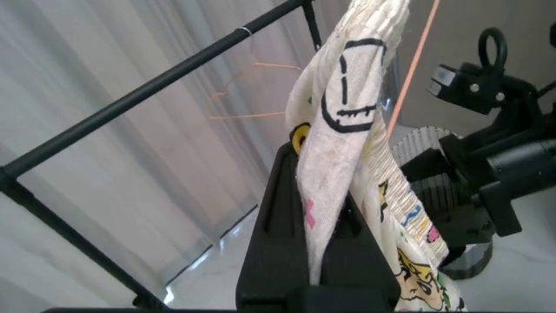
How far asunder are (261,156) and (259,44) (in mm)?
593

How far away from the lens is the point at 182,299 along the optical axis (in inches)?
57.66

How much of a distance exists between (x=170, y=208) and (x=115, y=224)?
24.1 centimetres

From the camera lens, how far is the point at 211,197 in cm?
152.1

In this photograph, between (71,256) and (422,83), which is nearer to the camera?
(71,256)

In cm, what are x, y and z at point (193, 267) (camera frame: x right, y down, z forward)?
(-45.4, 59.8, 158.1)

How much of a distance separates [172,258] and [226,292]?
0.34 metres

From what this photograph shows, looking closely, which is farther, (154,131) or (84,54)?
(154,131)

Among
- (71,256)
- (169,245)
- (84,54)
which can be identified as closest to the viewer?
(84,54)

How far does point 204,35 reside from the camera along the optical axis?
1102mm

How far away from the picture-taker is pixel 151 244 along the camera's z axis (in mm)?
1373

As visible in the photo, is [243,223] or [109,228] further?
[243,223]

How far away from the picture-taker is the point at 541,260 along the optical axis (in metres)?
1.02

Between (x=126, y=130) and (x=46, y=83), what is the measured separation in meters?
0.30

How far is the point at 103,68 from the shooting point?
3.054 ft

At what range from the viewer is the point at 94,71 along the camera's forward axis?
3.014 ft

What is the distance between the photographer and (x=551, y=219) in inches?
43.88

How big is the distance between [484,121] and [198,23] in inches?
57.52

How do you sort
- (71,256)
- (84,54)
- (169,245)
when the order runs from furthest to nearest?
(169,245) → (71,256) → (84,54)

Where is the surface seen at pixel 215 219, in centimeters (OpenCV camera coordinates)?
(-33.0, 33.3, 159.4)

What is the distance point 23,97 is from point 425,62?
1739 millimetres

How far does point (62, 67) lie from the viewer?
2.836ft

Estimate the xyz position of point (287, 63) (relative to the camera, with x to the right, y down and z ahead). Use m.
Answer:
(0.067, -0.512, 1.498)
